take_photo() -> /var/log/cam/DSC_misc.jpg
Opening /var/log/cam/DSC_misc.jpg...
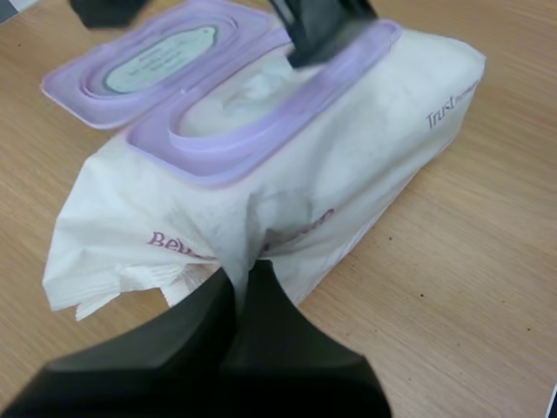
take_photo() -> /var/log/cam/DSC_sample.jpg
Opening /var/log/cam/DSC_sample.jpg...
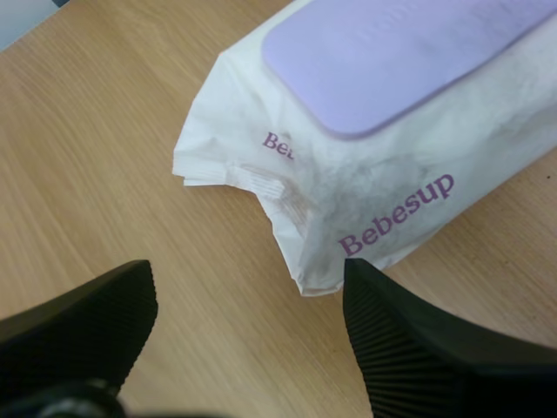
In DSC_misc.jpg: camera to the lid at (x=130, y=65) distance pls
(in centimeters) The depth is 17.0 centimeters.
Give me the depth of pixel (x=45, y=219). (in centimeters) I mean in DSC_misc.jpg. That's 19.9 centimeters.
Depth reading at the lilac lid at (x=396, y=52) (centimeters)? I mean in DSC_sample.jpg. That's 11.8 centimeters.
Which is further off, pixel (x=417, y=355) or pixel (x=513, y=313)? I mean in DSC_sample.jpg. Pixel (x=513, y=313) is further.
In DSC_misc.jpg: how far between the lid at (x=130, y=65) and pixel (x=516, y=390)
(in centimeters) approx 24.3 centimeters
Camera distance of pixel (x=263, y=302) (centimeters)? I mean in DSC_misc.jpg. About 9.1 centimeters from the camera.
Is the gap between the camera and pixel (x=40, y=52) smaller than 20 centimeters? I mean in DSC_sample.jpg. no
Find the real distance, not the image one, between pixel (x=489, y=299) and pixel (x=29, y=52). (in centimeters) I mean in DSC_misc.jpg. Looks like 36.2 centimeters.
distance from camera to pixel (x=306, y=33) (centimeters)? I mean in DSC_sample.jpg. About 13.3 centimeters from the camera.
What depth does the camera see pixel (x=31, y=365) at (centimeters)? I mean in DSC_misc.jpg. About 16.4 centimeters.
